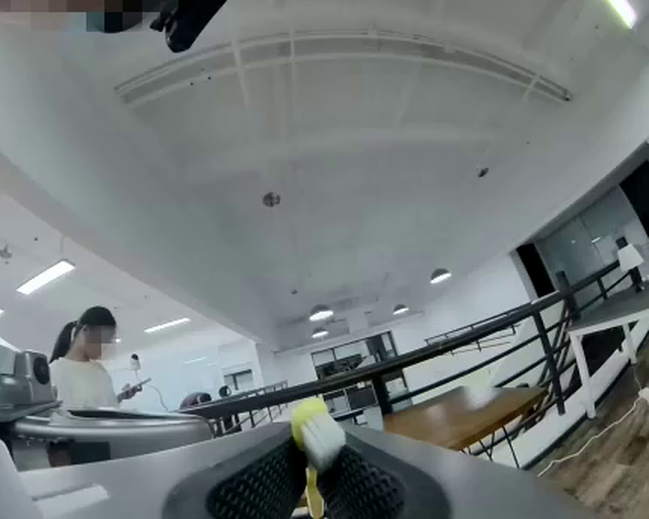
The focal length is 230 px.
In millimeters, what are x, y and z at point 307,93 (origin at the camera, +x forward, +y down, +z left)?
(2136, -1688, 152)

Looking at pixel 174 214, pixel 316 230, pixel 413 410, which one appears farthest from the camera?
pixel 316 230

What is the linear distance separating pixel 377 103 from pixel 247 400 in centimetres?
305.5

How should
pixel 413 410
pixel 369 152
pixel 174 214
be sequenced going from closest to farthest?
pixel 413 410 < pixel 174 214 < pixel 369 152

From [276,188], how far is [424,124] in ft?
7.061

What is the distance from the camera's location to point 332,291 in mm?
6406

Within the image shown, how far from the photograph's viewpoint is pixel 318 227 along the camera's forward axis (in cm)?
405.4

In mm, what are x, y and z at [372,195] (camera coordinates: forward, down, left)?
(3784, -1058, -793)

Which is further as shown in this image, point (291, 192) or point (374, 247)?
point (374, 247)

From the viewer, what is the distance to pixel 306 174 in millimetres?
3070

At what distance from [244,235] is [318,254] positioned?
1653mm

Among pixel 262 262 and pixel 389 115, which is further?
pixel 262 262

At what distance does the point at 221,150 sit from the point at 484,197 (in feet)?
16.521

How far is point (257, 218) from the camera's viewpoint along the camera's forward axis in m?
3.452

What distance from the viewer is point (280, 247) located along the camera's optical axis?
4.190m

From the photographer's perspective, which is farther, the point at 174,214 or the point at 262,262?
the point at 262,262

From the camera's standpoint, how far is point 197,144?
7.160 feet

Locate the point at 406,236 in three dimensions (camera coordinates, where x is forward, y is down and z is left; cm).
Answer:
(511.9, -54.4, -184.3)

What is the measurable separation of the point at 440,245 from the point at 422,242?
77.5 cm

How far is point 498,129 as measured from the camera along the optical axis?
9.921ft

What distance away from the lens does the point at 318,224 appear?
157.36 inches

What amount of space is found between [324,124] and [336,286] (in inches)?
172.97

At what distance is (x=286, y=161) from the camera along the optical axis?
9.144 ft
